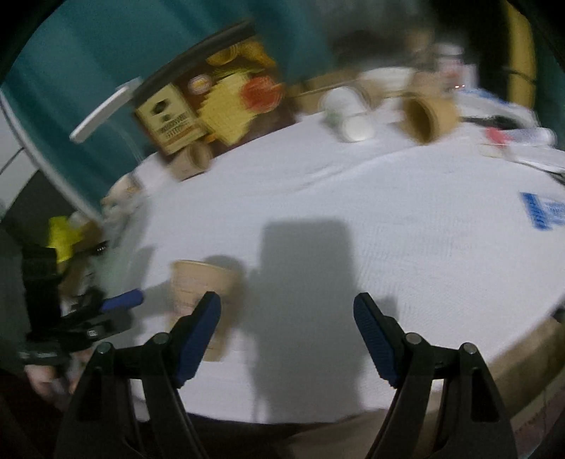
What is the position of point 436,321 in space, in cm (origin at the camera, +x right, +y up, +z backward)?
(12.4, -7.0, -13.6)

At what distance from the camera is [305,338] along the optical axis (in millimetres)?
175

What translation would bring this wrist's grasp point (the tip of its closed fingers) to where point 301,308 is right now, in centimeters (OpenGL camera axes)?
(1.3, -3.0, -6.4)

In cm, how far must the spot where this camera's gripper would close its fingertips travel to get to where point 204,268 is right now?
8.4

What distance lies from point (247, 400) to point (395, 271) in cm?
18.1

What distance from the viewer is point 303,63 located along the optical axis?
0.398 m

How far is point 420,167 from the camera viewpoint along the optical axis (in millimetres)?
229

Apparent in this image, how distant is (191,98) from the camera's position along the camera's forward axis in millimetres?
355

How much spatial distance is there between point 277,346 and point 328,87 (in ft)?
1.496

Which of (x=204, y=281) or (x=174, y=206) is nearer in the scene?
(x=204, y=281)

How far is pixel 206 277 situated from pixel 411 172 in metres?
0.259

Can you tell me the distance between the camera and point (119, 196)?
49.8 cm

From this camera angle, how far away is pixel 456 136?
9.11 inches

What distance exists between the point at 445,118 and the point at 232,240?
0.343 metres

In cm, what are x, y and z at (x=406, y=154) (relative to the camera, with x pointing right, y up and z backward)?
(16.6, 11.3, -25.1)

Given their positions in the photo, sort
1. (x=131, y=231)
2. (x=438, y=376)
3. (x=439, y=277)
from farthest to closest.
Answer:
1. (x=131, y=231)
2. (x=439, y=277)
3. (x=438, y=376)

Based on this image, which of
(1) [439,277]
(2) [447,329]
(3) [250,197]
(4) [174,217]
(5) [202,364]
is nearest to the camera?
(2) [447,329]

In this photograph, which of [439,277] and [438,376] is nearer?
[438,376]

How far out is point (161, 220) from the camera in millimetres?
405

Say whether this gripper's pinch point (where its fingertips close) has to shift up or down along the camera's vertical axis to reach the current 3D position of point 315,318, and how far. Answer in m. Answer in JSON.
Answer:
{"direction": "down", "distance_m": 0.037}

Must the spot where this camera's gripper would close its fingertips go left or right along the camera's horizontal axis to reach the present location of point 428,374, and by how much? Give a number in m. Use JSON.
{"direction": "right", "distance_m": 0.047}

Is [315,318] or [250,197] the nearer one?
[315,318]

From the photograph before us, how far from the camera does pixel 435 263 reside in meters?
0.163

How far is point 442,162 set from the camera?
0.218 meters

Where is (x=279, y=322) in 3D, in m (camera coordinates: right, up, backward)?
(-0.006, -0.081, -0.193)

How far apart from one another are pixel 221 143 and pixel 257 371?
1.498 feet

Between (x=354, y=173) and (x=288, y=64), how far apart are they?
0.365m
